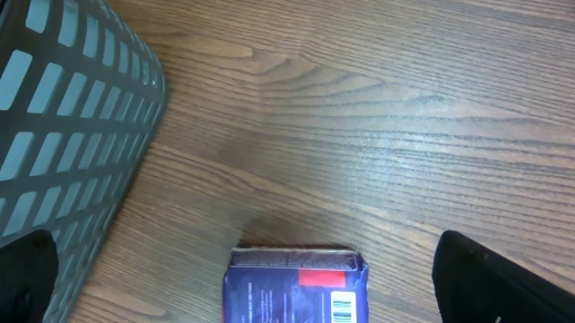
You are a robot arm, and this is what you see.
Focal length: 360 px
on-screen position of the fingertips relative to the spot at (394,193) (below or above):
below
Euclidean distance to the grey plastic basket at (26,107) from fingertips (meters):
0.130
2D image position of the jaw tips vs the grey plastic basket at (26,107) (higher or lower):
lower
